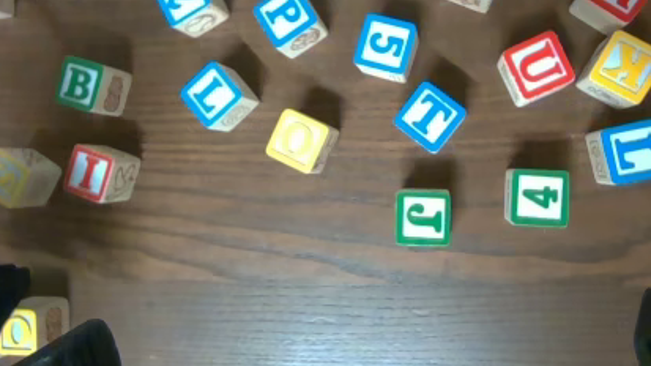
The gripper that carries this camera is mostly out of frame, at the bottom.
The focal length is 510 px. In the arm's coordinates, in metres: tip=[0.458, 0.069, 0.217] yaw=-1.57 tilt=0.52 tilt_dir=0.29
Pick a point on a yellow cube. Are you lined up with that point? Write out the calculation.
Yellow cube: pixel (628, 60)
Where the gripper would land: (416, 247)
Gap right in the picture ≈ 0.112 m
Gap up in the picture ≈ 0.100 m
Picture right, in the arm's axes = (cos(yaw), sin(yaw)) = (cos(-1.57), sin(-1.57)) = (0.001, -1.000)
Picture up, in the arm's axes = (-sin(yaw), cos(yaw)) = (1.000, 0.001)
Move = gap right · picture right + gap up · picture up = 0.112 · (0.001, -1.000) + 0.100 · (1.000, 0.001) = (0.100, -0.112) m
Target = tip + move = (0.458, 0.069) + (0.100, -0.112) = (0.558, -0.043) m
Length of the move = √(0.100² + (-0.112)²) = 0.150 m
Lined up (within 0.02 m)? 0.150 ≥ 0.02, so no
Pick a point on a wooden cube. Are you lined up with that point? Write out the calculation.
Wooden cube: pixel (103, 171)
Where the gripper would land: (416, 247)
Gap right in the picture ≈ -0.194 m
Gap up in the picture ≈ 0.042 m
Picture right, in the arm's axes = (cos(yaw), sin(yaw)) = (cos(-1.57), sin(-1.57)) = (0.001, -1.000)
Picture up, in the arm's axes = (-sin(yaw), cos(yaw)) = (1.000, 0.001)
Move = gap right · picture right + gap up · picture up = -0.194 · (0.001, -1.000) + 0.042 · (1.000, 0.001) = (0.042, 0.194) m
Target = tip + move = (0.458, 0.069) + (0.042, 0.194) = (0.500, 0.263) m
Length of the move = √(0.042² + 0.194²) = 0.198 m
Lined up (within 0.02 m)? 0.198 ≥ 0.02, so no
